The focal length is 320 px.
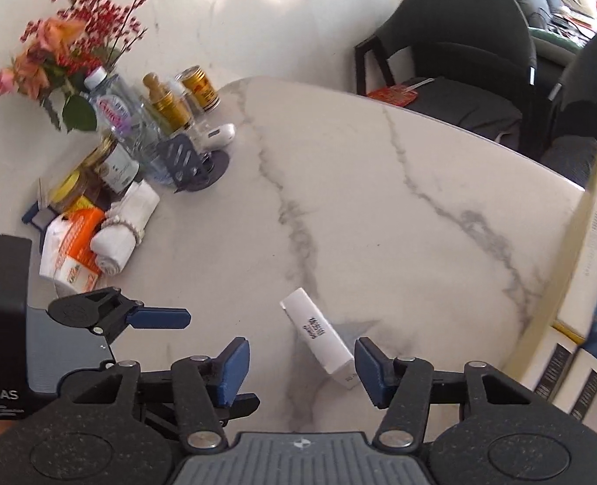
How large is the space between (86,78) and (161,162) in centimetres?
18.1

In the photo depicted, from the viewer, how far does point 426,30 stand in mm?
821

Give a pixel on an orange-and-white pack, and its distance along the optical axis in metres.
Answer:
(75,249), 0.402 metres

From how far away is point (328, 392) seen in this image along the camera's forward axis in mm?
262

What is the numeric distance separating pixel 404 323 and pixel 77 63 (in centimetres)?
50.8

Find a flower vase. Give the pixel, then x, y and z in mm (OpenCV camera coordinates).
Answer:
(58, 61), at (-312, -246, 293)

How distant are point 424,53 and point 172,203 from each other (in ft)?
3.275

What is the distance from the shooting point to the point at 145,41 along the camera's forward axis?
19.01 inches

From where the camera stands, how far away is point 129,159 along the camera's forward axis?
0.522m

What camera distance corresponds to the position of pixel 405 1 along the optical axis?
2.508 ft

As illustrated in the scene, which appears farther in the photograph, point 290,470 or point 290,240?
point 290,240

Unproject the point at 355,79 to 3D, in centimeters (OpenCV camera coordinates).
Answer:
(16.8, -49.2, 88.8)

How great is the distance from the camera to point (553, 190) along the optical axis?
0.957ft

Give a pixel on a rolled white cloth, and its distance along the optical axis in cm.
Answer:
(128, 232), 41.2 cm

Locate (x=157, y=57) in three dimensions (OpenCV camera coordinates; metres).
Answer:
(-0.269, -0.364, 0.518)

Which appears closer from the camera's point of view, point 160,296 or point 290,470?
point 290,470

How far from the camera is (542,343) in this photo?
14.8 cm

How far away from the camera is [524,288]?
252 millimetres

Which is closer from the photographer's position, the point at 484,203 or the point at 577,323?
the point at 577,323

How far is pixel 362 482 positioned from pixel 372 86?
1.085 metres
